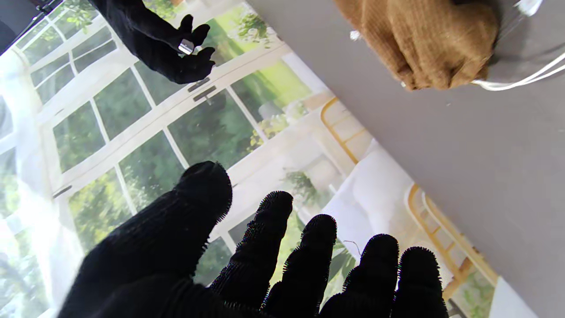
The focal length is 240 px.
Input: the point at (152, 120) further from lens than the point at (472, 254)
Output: Yes.
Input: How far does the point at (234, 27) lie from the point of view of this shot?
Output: Roughly 29.2 inches.
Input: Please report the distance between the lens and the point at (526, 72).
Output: Roughly 7.4 inches.
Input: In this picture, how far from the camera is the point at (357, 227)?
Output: Roughly 21.0 inches.
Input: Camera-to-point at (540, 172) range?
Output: Roughly 9.2 inches.
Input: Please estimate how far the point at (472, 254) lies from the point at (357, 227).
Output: Roughly 8.9 inches.
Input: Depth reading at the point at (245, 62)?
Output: Roughly 27.4 inches.
